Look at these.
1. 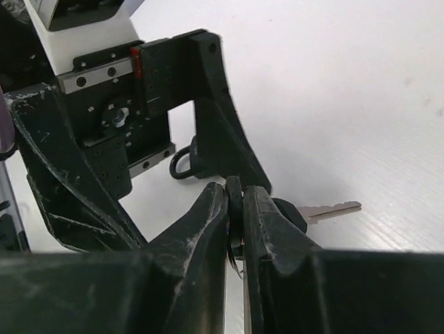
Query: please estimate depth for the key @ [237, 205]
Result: I'd estimate 5.1 inches.
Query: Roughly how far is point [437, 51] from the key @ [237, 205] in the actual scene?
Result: Best guess: 12.0 inches.
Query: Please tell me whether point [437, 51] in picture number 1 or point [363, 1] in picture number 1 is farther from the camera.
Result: Point [363, 1] in picture number 1 lies farther out.
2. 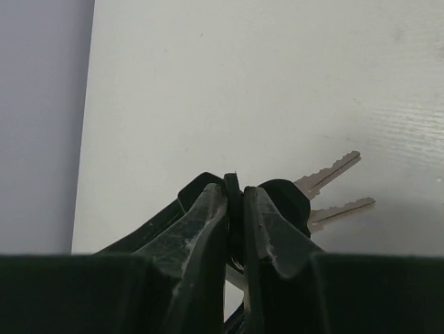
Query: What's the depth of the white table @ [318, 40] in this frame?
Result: It's 10.3 inches away.
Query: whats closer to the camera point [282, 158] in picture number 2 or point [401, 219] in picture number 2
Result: Point [401, 219] in picture number 2 is closest.
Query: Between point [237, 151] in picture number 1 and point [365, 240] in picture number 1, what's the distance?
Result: Around 5.2 inches, point to point.
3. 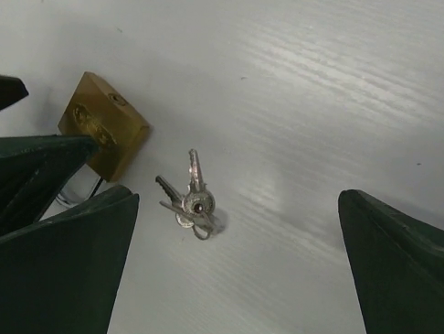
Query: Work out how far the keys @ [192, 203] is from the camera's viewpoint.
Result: It's 9.2 inches away.
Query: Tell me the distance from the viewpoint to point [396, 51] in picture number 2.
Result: I'd estimate 8.5 inches.
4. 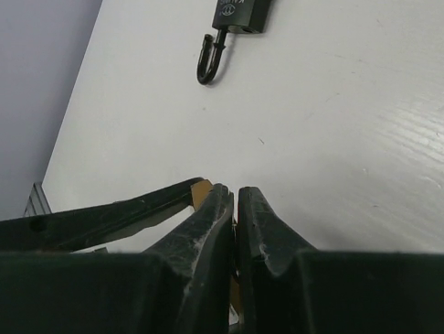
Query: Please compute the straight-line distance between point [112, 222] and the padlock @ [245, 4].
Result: I get 8.4 inches.
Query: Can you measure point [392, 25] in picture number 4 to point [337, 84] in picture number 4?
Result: ~2.0 inches
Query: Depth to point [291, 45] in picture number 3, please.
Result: That's 7.9 inches.
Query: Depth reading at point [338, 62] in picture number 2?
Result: Somewhere near 9.8 inches.
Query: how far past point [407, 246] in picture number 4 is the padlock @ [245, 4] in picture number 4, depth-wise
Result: Around 3.9 inches, I think.
